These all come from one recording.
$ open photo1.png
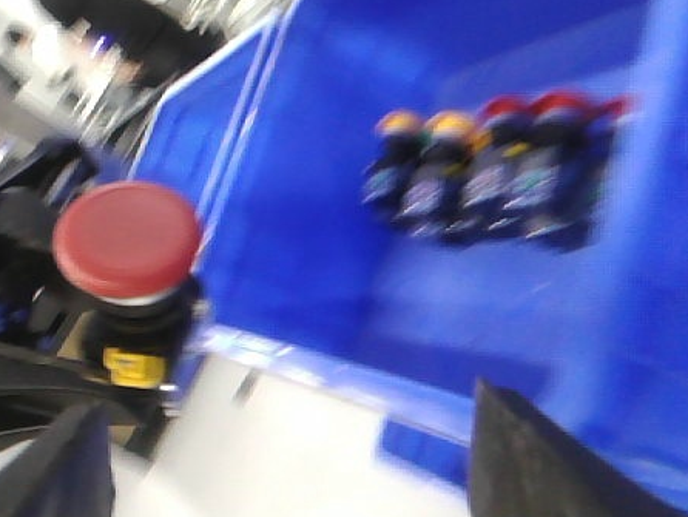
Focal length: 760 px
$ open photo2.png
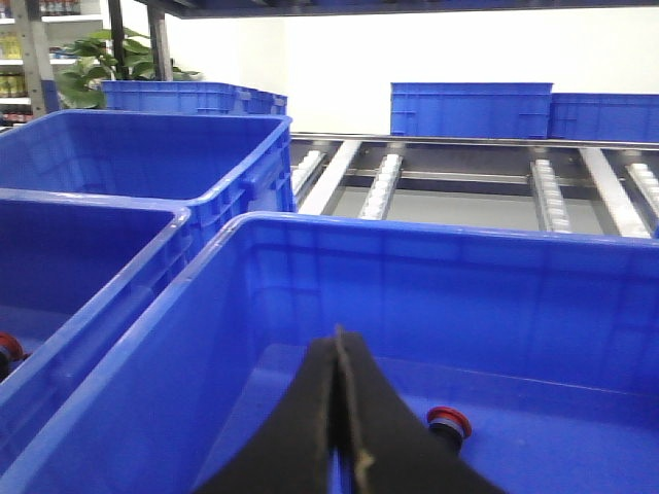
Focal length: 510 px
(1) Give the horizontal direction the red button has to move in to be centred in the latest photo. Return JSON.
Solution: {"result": "left"}
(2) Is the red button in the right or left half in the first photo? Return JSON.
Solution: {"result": "left"}
